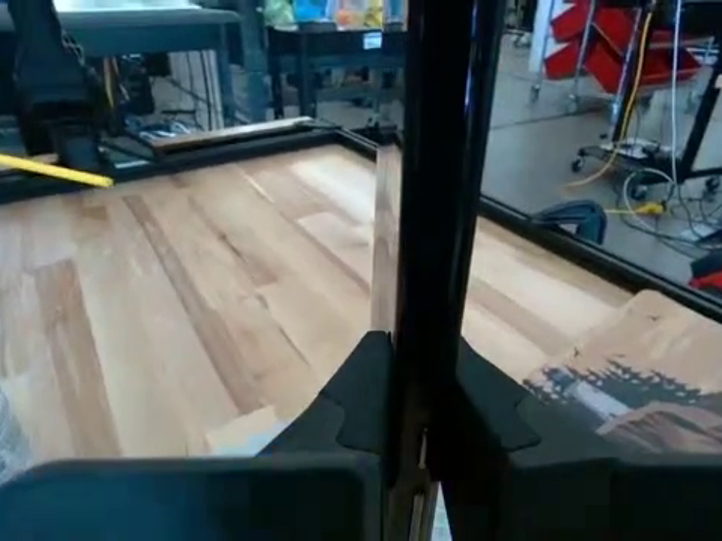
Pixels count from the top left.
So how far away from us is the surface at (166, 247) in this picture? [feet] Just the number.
1.6
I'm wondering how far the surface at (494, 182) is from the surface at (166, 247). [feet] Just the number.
8.3
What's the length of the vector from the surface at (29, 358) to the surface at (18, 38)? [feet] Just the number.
1.2
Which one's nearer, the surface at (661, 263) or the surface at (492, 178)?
surface at (661, 263)
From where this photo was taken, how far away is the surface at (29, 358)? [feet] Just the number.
1.2
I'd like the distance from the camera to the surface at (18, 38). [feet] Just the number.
1.7
